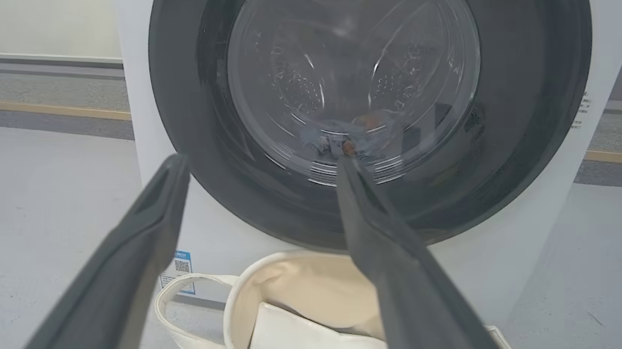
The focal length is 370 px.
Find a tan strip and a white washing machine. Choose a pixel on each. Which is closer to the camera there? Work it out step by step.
Tan strip: at (9, 104), depth ≈ 147.4 cm
White washing machine: at (378, 11), depth ≈ 43.3 cm
Compare the depths: 43.3 < 147.4
Closer to the camera: white washing machine
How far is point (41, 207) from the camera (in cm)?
103.6
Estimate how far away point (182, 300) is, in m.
0.71
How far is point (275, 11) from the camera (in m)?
0.45
